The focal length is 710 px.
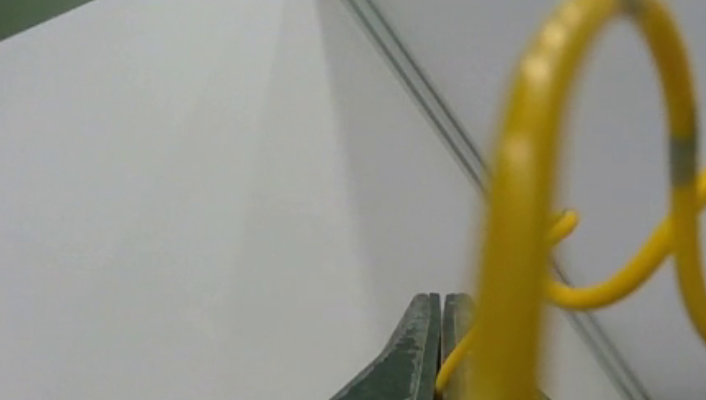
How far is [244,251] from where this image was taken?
2.616 ft

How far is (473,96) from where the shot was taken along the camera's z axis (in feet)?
3.247

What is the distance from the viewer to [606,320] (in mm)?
1070

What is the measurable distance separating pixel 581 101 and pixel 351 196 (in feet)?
1.054

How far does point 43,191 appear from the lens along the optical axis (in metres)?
0.700

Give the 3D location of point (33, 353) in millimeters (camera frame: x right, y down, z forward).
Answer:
(-272, 133, 651)

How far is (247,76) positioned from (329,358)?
1.133 ft

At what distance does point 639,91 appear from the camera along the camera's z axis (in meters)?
0.838

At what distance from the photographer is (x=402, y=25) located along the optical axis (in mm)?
996

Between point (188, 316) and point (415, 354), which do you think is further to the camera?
point (188, 316)

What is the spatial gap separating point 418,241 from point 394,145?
0.136m

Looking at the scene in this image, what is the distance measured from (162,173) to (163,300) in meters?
0.135

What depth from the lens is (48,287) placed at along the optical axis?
0.675 meters

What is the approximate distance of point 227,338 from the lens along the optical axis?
754 millimetres

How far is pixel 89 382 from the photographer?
0.669 m

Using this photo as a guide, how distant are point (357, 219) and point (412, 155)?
0.480 ft

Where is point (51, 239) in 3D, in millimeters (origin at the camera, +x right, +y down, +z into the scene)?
(-272, 37, 691)

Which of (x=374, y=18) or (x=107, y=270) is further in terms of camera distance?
(x=374, y=18)

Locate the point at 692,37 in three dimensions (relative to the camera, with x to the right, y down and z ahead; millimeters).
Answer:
(383, -185, 764)

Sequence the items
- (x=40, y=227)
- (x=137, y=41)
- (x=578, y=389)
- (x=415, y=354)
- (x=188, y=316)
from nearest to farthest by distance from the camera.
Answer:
(x=415, y=354) → (x=40, y=227) → (x=188, y=316) → (x=137, y=41) → (x=578, y=389)

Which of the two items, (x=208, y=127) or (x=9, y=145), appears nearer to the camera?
(x=9, y=145)

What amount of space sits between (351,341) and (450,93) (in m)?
0.389

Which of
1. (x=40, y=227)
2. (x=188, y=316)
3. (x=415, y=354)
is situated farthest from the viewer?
(x=188, y=316)
